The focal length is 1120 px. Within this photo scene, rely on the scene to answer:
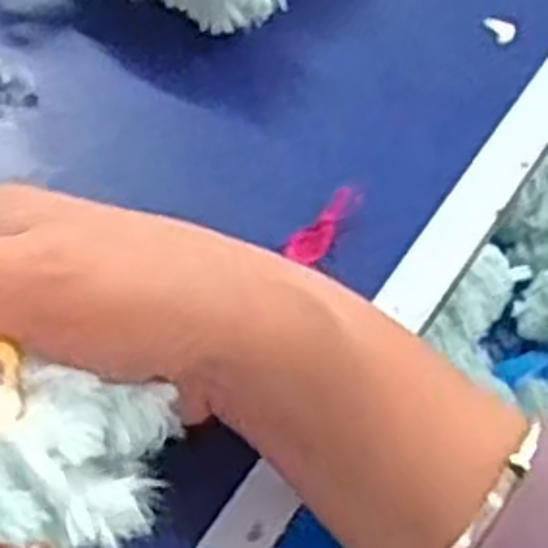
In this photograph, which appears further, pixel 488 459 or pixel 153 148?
pixel 153 148

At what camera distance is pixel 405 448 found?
0.320 metres

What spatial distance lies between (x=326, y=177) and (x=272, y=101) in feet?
0.136

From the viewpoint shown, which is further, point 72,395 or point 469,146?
point 469,146

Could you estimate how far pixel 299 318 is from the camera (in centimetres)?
31.0

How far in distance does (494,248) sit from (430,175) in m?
0.607

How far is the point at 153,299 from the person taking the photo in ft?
0.957

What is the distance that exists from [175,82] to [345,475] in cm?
18.9

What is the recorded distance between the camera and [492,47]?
1.554 ft

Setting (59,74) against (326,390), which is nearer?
(326,390)

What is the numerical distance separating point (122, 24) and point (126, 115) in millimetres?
47

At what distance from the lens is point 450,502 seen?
1.054 ft

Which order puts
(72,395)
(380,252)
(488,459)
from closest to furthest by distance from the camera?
(72,395)
(488,459)
(380,252)

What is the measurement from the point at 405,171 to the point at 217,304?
15.1 cm

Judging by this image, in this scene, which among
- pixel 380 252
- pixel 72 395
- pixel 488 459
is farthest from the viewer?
pixel 380 252

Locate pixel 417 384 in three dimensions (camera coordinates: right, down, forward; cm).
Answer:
(4.0, 3.1, 31.9)

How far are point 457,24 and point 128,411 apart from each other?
0.819 feet

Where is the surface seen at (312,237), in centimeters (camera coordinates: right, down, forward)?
(1.4, -1.3, 40.9)

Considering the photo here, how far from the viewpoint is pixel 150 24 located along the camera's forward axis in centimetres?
46.0

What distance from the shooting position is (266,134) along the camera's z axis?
0.433 metres

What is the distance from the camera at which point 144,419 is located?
0.310 metres

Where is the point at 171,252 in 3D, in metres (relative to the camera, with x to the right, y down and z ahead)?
(-0.027, -0.006, 0.297)

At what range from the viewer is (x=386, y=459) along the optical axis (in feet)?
1.054
